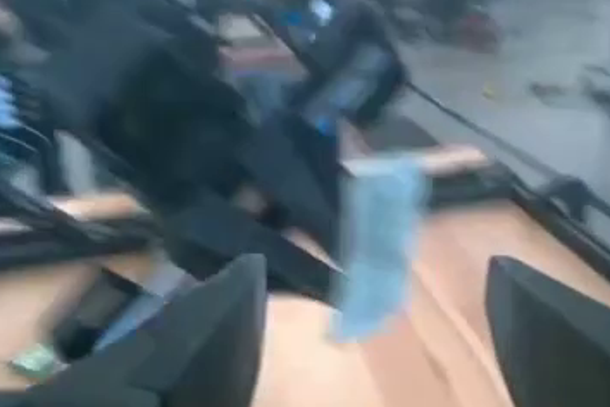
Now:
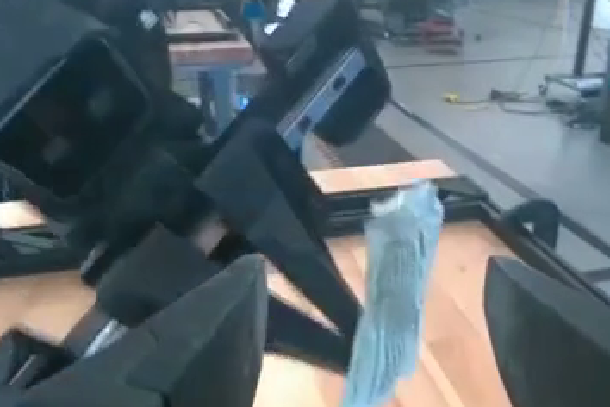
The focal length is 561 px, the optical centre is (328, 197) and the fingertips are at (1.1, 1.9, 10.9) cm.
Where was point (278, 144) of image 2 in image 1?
[305, 126]
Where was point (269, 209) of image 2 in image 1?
[296, 177]
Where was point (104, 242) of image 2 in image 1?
[170, 204]
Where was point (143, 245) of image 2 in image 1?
[199, 206]
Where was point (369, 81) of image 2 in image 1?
[388, 71]
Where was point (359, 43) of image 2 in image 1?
[381, 41]
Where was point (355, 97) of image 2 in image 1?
[375, 85]
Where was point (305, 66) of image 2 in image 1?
[336, 63]
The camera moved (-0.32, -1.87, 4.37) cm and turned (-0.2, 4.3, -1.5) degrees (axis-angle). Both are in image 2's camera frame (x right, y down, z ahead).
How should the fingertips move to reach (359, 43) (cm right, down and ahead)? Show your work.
Same point in image 1: (381, 41)
Lens distortion: too large to triangulate
Depth: about 22.1 cm
Right of the camera = (x - centre x) * depth / focal length = (359 - 328) * 22.1 / 561 = 1.2 cm
Down from the camera = (y - centre y) * depth / focal length = (43 - 197) * 22.1 / 561 = -6.1 cm
From the fingertips = (right, down, depth) - fingertips = (1.2, -6.1, 22.1) - (1.1, 1.9, 10.9) = (0.1, -8.0, 11.2) cm
Between the fingers? no
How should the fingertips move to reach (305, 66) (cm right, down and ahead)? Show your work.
Same point in image 1: (336, 63)
Lens distortion: small
Without the rotation = (336, 63) rotated by (0.2, -4.3, 1.5) degrees = (297, 60)
Disparity in x = 297 - 305 = -8 px, too small to triangulate
Depth: about 20.8 cm
Right of the camera = (x - centre x) * depth / focal length = (305 - 328) * 20.8 / 561 = -0.9 cm
Down from the camera = (y - centre y) * depth / focal length = (66 - 197) * 20.8 / 561 = -4.9 cm
From the fingertips = (right, down, depth) - fingertips = (-0.9, -4.9, 20.8) - (1.1, 1.9, 10.9) = (-2.0, -6.8, 9.9) cm
Between the fingers? no
